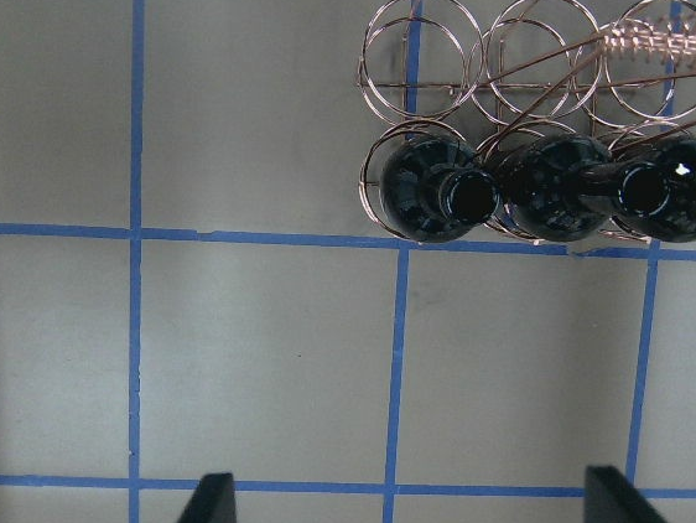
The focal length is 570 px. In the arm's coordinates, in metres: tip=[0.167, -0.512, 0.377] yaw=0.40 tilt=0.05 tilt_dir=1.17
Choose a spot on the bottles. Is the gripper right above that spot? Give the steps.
Bottles: pixel (440, 197)
Where the gripper would land: (362, 309)
Error right in the picture ≈ 0.030 m
Error up in the picture ≈ 0.087 m
Picture right, in the arm's axes = (cos(yaw), sin(yaw)) = (cos(0.40), sin(0.40)) = (0.921, 0.389)
Picture up, in the arm's axes = (-sin(yaw), cos(yaw)) = (-0.389, 0.921)
Move = error right × picture right + error up × picture up = 0.030 × (0.921, 0.389) + 0.087 × (-0.389, 0.921) = (-0.006, 0.092) m
Target = tip + move = (0.167, -0.512) + (-0.006, 0.092) = (0.161, -0.420) m
Length of the move = √((-0.006)² + 0.092²) = 0.092 m
Lined up (within 0.02 m)? 0.092 ≥ 0.02, so no
